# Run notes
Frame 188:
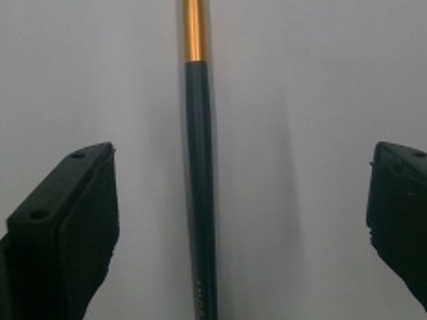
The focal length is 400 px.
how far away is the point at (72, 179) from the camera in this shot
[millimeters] 77
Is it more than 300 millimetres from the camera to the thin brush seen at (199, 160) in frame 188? nope
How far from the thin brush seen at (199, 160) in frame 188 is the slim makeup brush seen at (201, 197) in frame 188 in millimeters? 12
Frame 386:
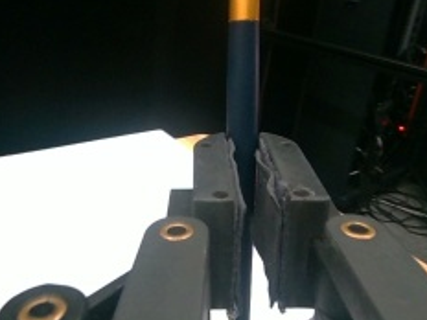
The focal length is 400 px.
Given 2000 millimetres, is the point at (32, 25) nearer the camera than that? yep
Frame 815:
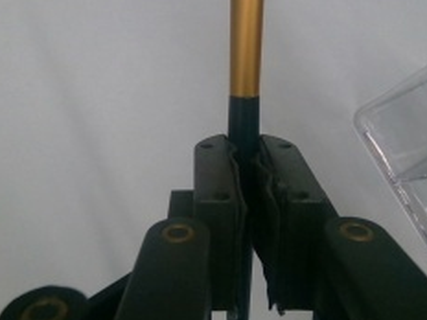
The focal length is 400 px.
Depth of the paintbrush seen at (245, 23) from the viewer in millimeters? 78
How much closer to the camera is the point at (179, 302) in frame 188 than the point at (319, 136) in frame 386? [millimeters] 1533
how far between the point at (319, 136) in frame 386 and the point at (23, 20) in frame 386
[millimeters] 1174
